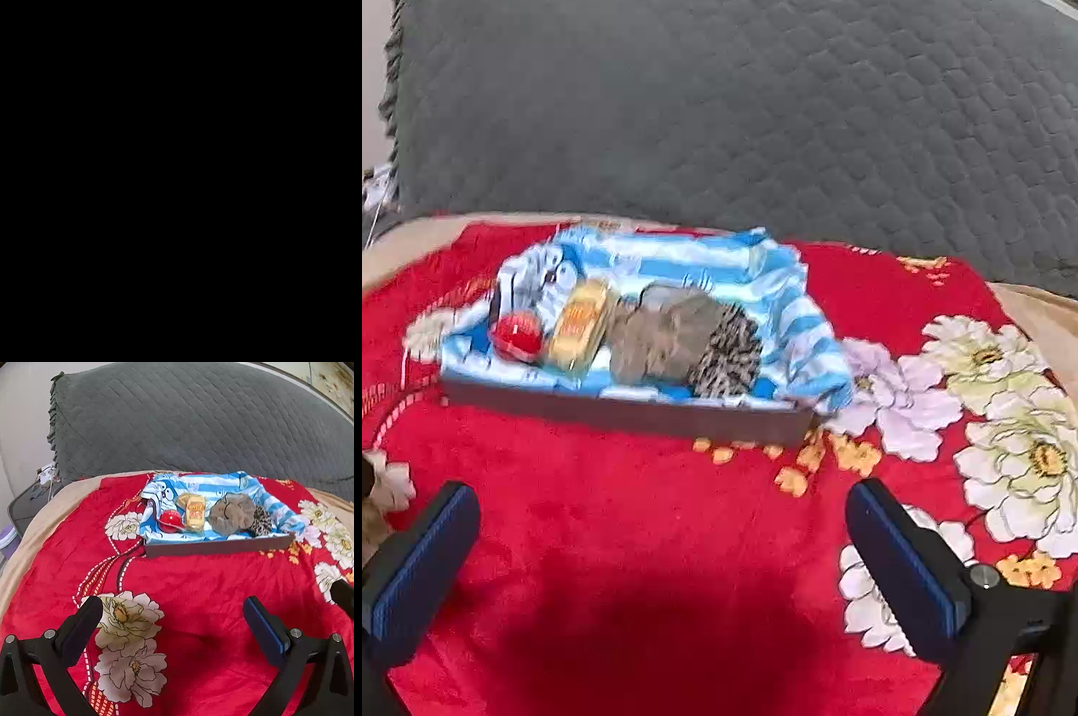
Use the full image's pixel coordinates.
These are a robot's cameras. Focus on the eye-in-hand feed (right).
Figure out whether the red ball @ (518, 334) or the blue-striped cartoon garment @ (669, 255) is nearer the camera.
The red ball
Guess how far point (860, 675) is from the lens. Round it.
7 in
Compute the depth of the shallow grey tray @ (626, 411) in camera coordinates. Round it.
13 in
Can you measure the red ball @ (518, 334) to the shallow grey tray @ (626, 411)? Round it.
5 in
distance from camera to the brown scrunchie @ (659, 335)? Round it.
13 in
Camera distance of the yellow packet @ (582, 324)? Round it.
15 in
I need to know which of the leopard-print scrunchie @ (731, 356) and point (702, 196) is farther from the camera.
Point (702, 196)
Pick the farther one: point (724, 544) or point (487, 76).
Point (487, 76)
